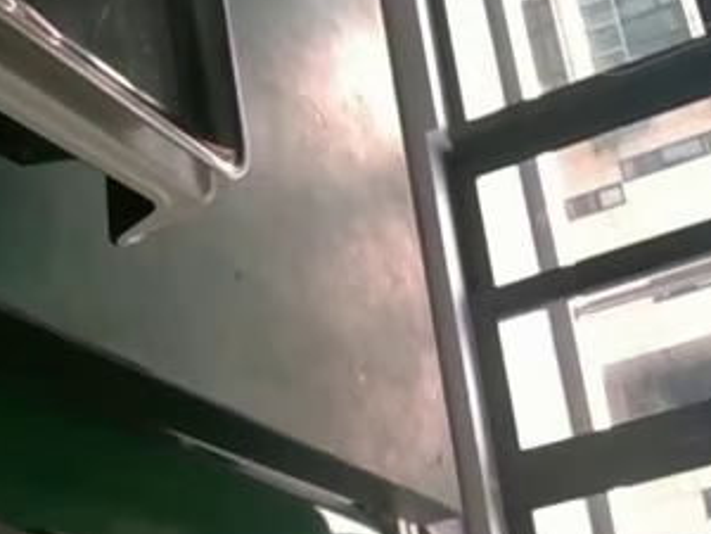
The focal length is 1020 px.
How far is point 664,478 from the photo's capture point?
2791 mm

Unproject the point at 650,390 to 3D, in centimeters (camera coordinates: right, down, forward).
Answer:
(86.5, 35.8, 288.0)

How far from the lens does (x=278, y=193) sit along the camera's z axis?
622 mm

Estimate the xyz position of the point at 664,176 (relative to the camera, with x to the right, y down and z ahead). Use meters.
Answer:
(0.930, -0.270, 3.001)

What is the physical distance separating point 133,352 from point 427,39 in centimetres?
303.4

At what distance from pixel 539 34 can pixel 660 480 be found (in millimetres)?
1522

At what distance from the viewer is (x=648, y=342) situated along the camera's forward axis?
292.2 cm

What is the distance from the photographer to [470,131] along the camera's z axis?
330.5 cm

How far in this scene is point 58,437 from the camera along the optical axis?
17.68 inches

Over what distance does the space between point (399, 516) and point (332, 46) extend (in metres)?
0.354

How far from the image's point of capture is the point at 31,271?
402 mm

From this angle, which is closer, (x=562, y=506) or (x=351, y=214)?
(x=351, y=214)

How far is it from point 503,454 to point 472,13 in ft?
4.901

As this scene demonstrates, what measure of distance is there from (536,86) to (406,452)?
283.4 cm

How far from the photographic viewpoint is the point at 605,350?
299.2cm

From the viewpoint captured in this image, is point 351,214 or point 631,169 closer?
point 351,214

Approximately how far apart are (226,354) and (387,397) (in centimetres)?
19.2

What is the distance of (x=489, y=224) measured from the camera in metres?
3.291

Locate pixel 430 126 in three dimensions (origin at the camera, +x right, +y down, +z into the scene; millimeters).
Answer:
(243, -426, 3207)

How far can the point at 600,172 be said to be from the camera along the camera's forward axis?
3.123 metres
